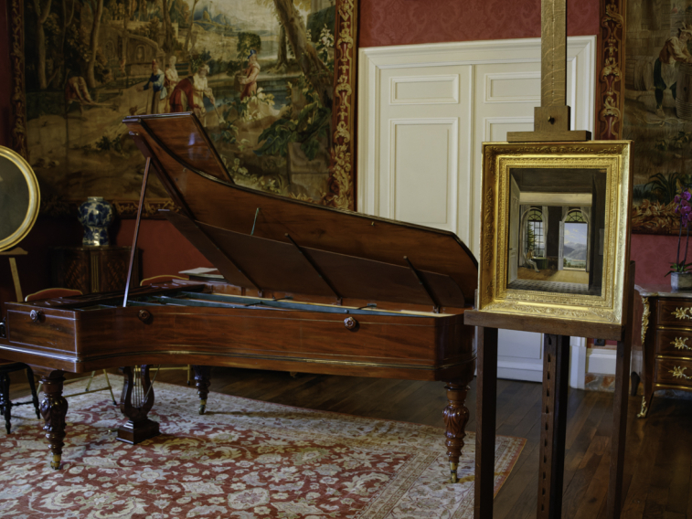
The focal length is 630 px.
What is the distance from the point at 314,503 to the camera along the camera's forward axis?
289 centimetres

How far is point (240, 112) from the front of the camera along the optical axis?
563 cm

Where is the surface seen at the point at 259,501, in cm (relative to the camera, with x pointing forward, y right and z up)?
(291, -40, -111)

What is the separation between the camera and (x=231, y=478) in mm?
3170

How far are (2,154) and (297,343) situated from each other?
330 centimetres

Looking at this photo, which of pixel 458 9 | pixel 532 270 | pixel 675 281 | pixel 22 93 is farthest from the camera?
pixel 22 93

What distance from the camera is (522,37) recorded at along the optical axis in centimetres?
482

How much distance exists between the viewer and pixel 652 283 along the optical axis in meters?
4.55

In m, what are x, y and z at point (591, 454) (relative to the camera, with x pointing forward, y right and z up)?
(3.42, 1.37, -1.09)

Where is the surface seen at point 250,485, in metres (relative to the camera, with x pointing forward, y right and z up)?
(3.08, -0.46, -1.10)

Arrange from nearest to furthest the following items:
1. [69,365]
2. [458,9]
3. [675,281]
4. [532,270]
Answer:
[532,270] < [69,365] < [675,281] < [458,9]

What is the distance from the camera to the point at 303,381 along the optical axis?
5107 millimetres

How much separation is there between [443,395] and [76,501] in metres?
2.57

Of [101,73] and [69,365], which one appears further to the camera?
[101,73]

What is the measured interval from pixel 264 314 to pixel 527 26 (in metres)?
3.24

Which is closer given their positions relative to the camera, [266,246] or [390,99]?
[266,246]

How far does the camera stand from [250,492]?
300 centimetres

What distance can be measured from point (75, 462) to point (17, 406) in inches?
44.5

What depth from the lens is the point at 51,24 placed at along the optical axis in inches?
239

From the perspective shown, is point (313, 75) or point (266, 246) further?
point (313, 75)

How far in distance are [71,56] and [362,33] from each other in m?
2.85

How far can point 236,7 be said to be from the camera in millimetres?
5557

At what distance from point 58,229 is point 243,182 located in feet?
6.42
